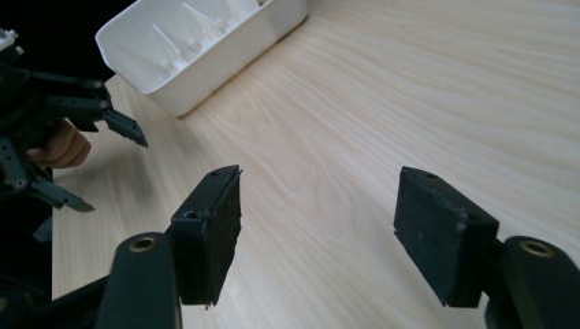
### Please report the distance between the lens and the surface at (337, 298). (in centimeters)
17.6 cm

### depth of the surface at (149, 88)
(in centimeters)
39.6 cm

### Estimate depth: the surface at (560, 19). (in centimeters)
22.0 cm

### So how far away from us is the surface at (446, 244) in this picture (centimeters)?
7.5 cm

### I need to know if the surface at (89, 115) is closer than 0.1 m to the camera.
no

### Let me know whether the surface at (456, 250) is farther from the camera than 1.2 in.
yes

